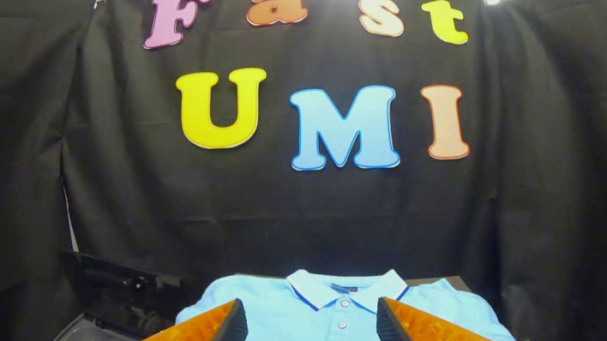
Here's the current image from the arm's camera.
I need to know: is the spot at (477, 325) nearer the camera than the spot at (339, 223) is? Write 1 for yes and 0 for no.
Answer: 1
Depth of the spot at (256, 57) from the viewer (cm)? Round it.
Answer: Around 93cm.
The spot at (189, 52) or the spot at (508, 111), which one's closer?
Answer: The spot at (508, 111).
Any idea how far the spot at (349, 240) is from the spot at (508, 111) (cm)? Round it.
Answer: Around 79cm.
